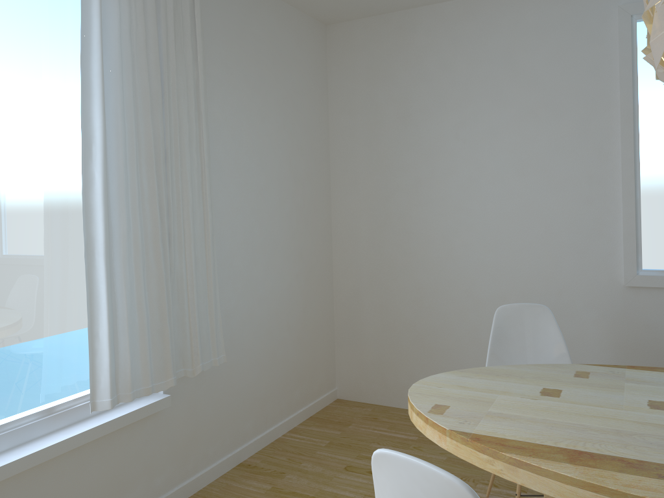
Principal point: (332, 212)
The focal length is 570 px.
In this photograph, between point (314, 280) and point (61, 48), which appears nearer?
point (61, 48)

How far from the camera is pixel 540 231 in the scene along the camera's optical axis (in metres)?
3.48

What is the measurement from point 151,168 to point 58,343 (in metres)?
0.80

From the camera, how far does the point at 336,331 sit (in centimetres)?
415

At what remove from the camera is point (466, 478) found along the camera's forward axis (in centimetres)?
290

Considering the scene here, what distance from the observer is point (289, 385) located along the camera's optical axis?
11.9 feet

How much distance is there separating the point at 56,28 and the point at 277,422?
246 cm

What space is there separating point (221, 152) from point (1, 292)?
1306 millimetres

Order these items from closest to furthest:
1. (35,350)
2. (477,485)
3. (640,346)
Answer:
(35,350) < (477,485) < (640,346)

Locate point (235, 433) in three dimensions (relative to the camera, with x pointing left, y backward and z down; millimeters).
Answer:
(525, -3127, 1202)

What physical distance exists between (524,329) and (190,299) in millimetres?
1592

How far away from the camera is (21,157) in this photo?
2169mm

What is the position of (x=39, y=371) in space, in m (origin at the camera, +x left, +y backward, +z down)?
(1.13, -2.22, 0.61)

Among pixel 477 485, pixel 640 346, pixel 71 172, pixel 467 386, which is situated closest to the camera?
pixel 467 386

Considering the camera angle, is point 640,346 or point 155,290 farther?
point 640,346

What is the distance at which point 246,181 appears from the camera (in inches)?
128

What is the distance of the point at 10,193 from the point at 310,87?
2.22m

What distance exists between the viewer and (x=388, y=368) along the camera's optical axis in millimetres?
3971

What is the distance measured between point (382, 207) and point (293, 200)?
2.15 ft

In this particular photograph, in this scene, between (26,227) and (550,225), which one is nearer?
(26,227)

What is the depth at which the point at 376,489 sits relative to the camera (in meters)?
1.23

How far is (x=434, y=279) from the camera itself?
3802mm

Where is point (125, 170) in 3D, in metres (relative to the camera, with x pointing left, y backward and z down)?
(0.85, -2.37, -0.17)
